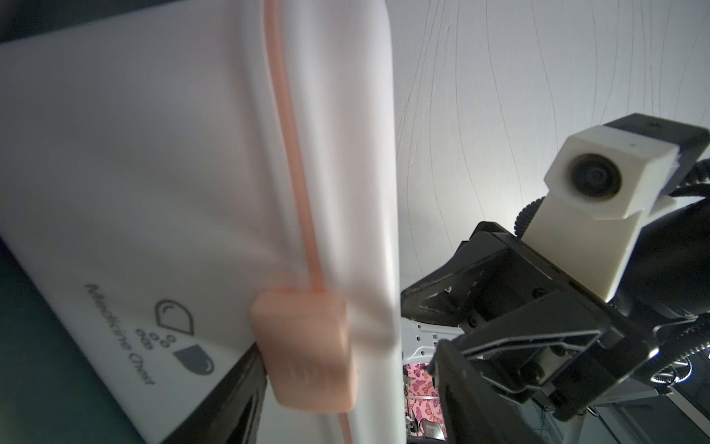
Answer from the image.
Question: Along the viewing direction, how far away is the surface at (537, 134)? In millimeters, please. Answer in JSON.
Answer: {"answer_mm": 537}

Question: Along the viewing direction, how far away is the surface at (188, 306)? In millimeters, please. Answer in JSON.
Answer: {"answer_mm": 90}

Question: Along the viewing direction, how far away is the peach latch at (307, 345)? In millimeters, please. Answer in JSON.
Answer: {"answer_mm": 79}

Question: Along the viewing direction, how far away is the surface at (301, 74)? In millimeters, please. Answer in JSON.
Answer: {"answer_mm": 56}

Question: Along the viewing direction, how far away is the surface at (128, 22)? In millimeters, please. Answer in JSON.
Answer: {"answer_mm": 60}

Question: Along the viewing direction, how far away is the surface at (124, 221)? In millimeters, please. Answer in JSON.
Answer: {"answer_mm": 80}

